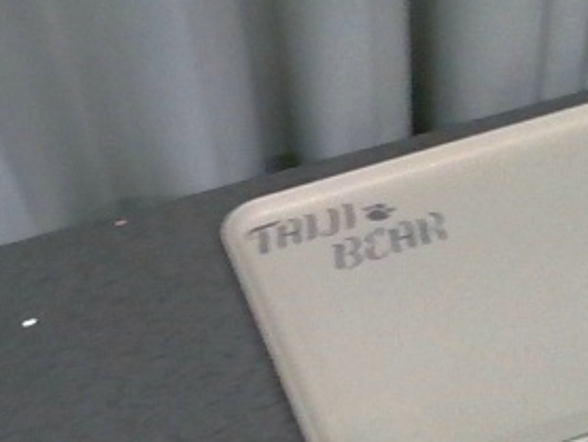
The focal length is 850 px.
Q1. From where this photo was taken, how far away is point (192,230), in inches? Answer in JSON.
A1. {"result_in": 25.4}

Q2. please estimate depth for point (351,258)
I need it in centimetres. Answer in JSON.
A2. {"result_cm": 59.2}

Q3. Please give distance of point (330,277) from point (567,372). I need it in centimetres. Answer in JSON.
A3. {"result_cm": 16.2}

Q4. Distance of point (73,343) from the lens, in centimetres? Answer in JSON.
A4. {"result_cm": 55.4}

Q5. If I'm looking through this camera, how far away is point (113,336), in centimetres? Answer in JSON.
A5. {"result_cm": 55.6}

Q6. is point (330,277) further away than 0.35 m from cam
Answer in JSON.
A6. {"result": true}

